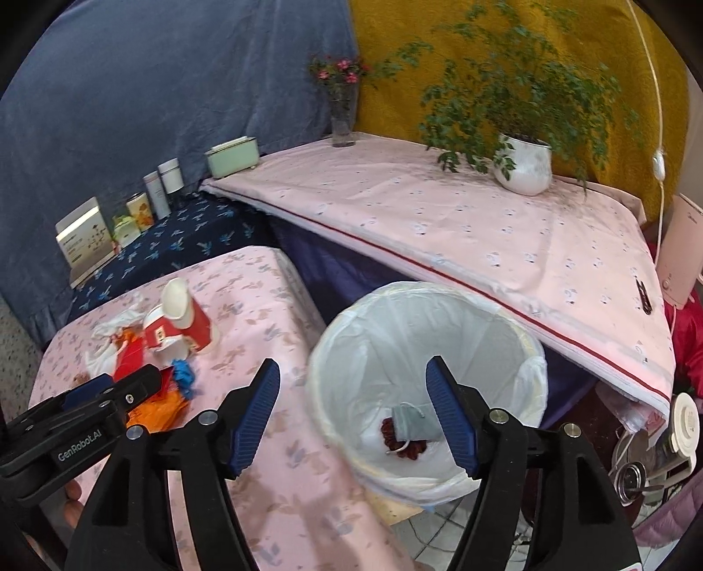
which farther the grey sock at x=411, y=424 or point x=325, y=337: The grey sock at x=411, y=424
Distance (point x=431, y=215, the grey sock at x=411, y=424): 0.368 m
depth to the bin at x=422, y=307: 0.364 m
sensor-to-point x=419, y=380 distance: 0.445 m
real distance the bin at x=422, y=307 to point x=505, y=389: 0.158 m
